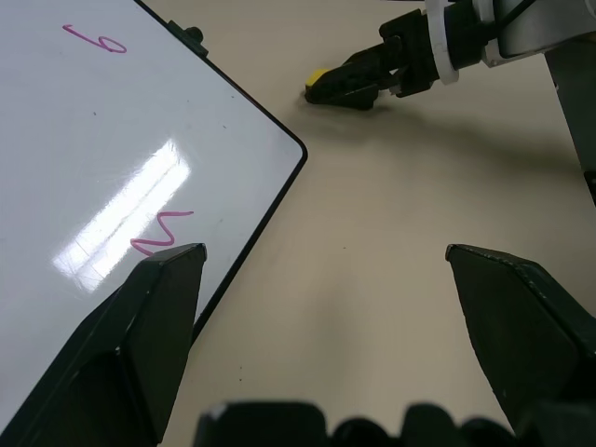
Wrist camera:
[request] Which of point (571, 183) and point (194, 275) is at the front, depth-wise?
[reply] point (194, 275)
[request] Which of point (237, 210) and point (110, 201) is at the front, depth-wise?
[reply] point (110, 201)
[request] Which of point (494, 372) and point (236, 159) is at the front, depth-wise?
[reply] point (494, 372)
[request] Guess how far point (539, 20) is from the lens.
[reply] That's 24.2cm.
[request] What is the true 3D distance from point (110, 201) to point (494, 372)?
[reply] My estimate is 19.8cm.
